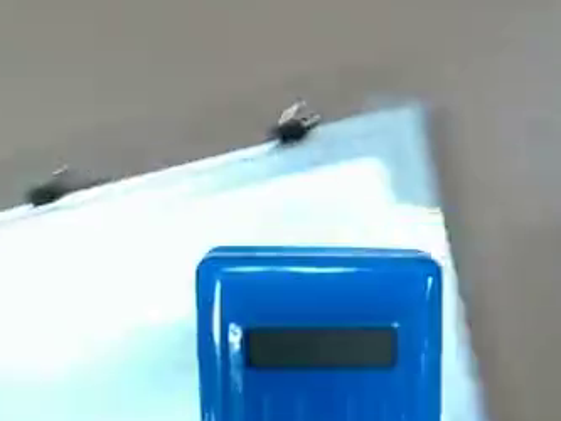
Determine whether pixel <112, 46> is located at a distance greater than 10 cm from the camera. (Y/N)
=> Y
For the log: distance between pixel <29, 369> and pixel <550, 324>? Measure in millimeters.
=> 244 mm
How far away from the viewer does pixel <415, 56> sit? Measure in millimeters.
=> 292 mm
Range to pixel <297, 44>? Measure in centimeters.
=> 30.5 cm
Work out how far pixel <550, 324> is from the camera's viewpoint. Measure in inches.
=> 10.8 in
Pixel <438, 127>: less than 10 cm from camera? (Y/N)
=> N
